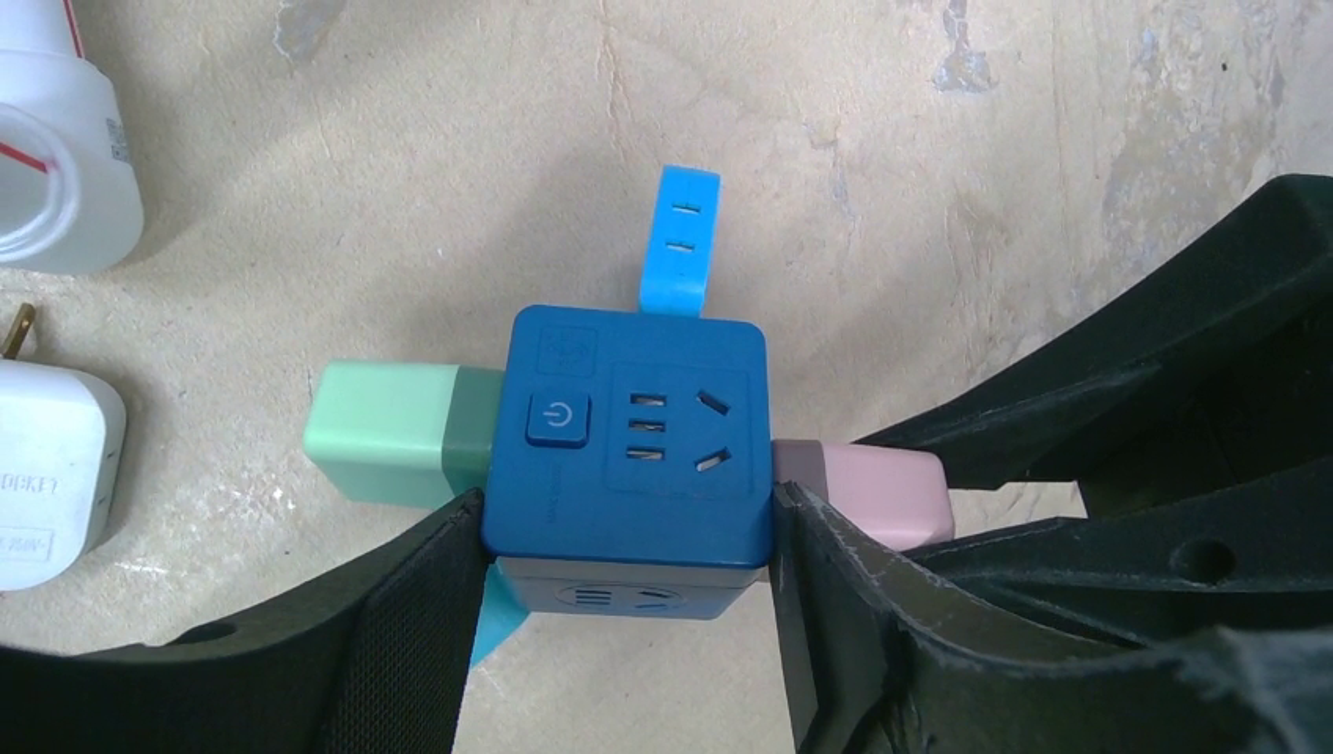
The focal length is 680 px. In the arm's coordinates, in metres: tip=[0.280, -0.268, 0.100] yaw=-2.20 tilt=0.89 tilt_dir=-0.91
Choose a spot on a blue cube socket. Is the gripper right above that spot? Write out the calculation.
Blue cube socket: pixel (626, 525)
Going straight down, the gripper lands at: (640, 493)
Offset right in the picture ≈ -0.006 m
Offset up in the picture ≈ -0.004 m
Picture right, in the arm's axes = (cos(yaw), sin(yaw)) = (cos(-2.20), sin(-2.20)) = (-0.589, -0.808)
Picture up, in the arm's axes = (-sin(yaw), cos(yaw)) = (0.808, -0.589)
Move = offset right * picture right + offset up * picture up = -0.006 * (-0.589, -0.808) + (-0.004) * (0.808, -0.589) = (0.000, 0.007) m
Target = tip + move = (0.280, -0.268) + (0.000, 0.007) = (0.280, -0.261) m
Distance to move = sqrt(0.000^2 + 0.007^2) = 0.007 m
Lined up (within 0.02 m)? 0.007 < 0.02, so yes
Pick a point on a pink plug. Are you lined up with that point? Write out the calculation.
Pink plug: pixel (881, 483)
Going straight down, the gripper lands at: (640, 493)
Offset right in the picture ≈ 0.057 m
Offset up in the picture ≈ 0.001 m
Picture right, in the arm's axes = (cos(yaw), sin(yaw)) = (cos(-2.20), sin(-2.20)) = (-0.589, -0.808)
Picture up, in the arm's axes = (-sin(yaw), cos(yaw)) = (0.808, -0.589)
Move = offset right * picture right + offset up * picture up = 0.057 * (-0.589, -0.808) + 0.001 * (0.808, -0.589) = (-0.033, -0.047) m
Target = tip + move = (0.280, -0.268) + (-0.033, -0.047) = (0.247, -0.315) m
Distance to move = sqrt((-0.033)^2 + (-0.047)^2) = 0.057 m
Lined up (within 0.02 m)? 0.057 >= 0.02, so no
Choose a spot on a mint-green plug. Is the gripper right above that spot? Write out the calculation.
Mint-green plug: pixel (400, 428)
Going straight down, the gripper lands at: (640, 493)
Offset right in the picture ≈ -0.050 m
Offset up in the picture ≈ 0.014 m
Picture right, in the arm's axes = (cos(yaw), sin(yaw)) = (cos(-2.20), sin(-2.20)) = (-0.589, -0.808)
Picture up, in the arm's axes = (-sin(yaw), cos(yaw)) = (0.808, -0.589)
Move = offset right * picture right + offset up * picture up = -0.050 * (-0.589, -0.808) + 0.014 * (0.808, -0.589) = (0.041, 0.032) m
Target = tip + move = (0.280, -0.268) + (0.041, 0.032) = (0.321, -0.236) m
Distance to move = sqrt(0.041^2 + 0.032^2) = 0.052 m
Lined up (within 0.02 m)? 0.052 >= 0.02, so no
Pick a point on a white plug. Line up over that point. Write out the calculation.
White plug: pixel (62, 409)
Going straight down, the gripper lands at: (640, 493)
Offset right in the picture ≈ -0.131 m
Offset up in the picture ≈ 0.017 m
Picture right, in the arm's axes = (cos(yaw), sin(yaw)) = (cos(-2.20), sin(-2.20)) = (-0.589, -0.808)
Picture up, in the arm's axes = (-sin(yaw), cos(yaw)) = (0.808, -0.589)
Move = offset right * picture right + offset up * picture up = -0.131 * (-0.589, -0.808) + 0.017 * (0.808, -0.589) = (0.091, 0.096) m
Target = tip + move = (0.280, -0.268) + (0.091, 0.096) = (0.371, -0.172) m
Distance to move = sqrt(0.091^2 + 0.096^2) = 0.132 m
Lined up before the move (within 0.02 m)? 0.132 >= 0.02, so no
